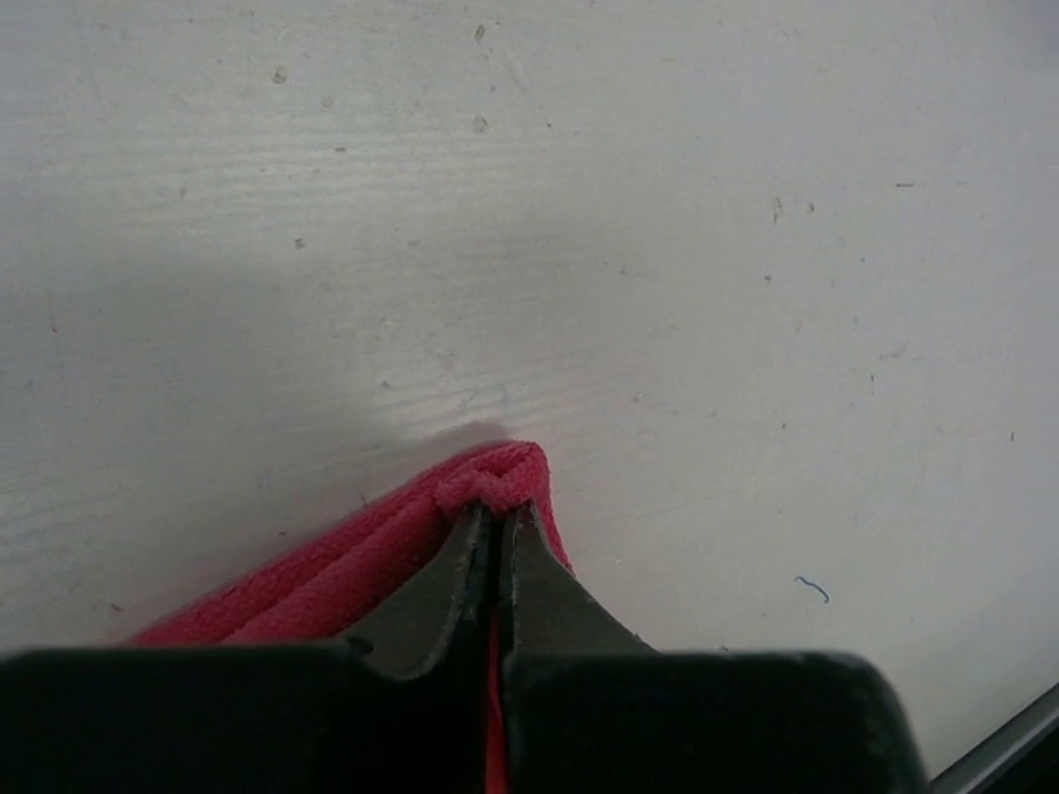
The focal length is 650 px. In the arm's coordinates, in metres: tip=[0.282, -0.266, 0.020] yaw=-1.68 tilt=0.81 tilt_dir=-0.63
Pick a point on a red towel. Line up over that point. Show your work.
Red towel: pixel (333, 579)
Where the gripper would land: (483, 494)
Gap right in the picture: about -0.039 m
Gap up in the picture: about -0.010 m
Picture right, in the arm's axes = (cos(yaw), sin(yaw)) = (cos(-1.68), sin(-1.68)) = (-0.109, -0.994)
Picture up, in the arm's axes = (-sin(yaw), cos(yaw)) = (0.994, -0.109)
Move = gap right * picture right + gap up * picture up = -0.039 * (-0.109, -0.994) + (-0.010) * (0.994, -0.109) = (-0.006, 0.040) m
Target = tip + move = (0.282, -0.266) + (-0.006, 0.040) = (0.276, -0.226) m
Distance to move = sqrt((-0.006)^2 + 0.040^2) = 0.040 m
Lined up already (within 0.02 m)? 0.040 >= 0.02, so no
